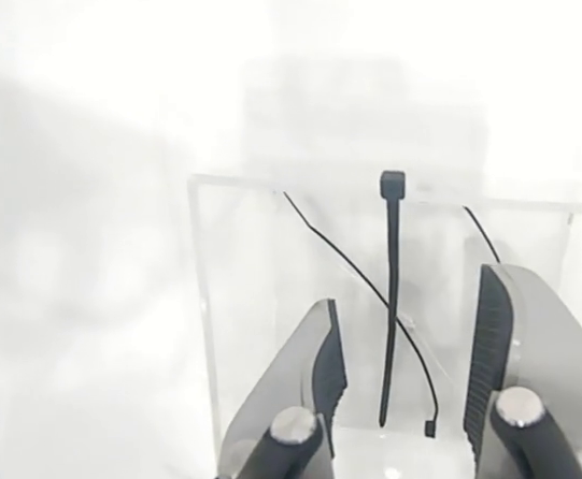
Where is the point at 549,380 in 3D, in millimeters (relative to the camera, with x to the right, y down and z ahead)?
(48, 26, 79)

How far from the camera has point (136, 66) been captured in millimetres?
152

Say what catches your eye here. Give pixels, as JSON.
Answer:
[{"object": "black zip tie", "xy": [394, 273]}]

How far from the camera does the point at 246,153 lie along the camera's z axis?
14.9 centimetres

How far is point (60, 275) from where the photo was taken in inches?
7.00

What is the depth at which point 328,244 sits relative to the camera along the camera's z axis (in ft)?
0.491

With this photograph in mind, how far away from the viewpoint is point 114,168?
0.162 meters

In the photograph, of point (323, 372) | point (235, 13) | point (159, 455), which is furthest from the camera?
point (159, 455)

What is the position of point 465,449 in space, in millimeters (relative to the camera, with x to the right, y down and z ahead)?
(62, 75, 155)

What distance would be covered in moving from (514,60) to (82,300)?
15.4 centimetres

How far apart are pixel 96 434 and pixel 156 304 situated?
6.3cm

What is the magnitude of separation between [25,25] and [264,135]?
6.7 centimetres

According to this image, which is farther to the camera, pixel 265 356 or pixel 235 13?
pixel 265 356

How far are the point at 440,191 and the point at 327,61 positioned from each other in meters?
0.046

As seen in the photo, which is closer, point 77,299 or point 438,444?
point 438,444

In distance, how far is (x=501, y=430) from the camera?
0.238ft

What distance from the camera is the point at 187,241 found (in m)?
0.163

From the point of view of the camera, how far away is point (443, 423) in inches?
6.09
